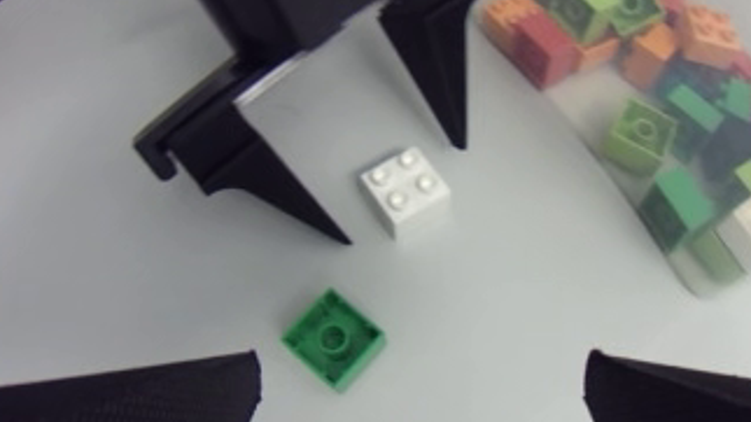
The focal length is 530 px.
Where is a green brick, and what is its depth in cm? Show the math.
Location: (334, 339)
Edges: (311, 366), (359, 313)
Apparent span = sqrt((359 - 311)**2 + (366 - 313)**2) = 72 px
True span ~ 3.2 cm
Distance from the camera = focal length * true span / apparent span = 530 * 3.2 / 72 = 23.6 cm
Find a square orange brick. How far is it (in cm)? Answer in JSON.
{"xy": [707, 33], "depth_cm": 15.7}
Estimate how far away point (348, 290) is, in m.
0.246
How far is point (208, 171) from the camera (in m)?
0.188
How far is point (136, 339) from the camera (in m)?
0.232
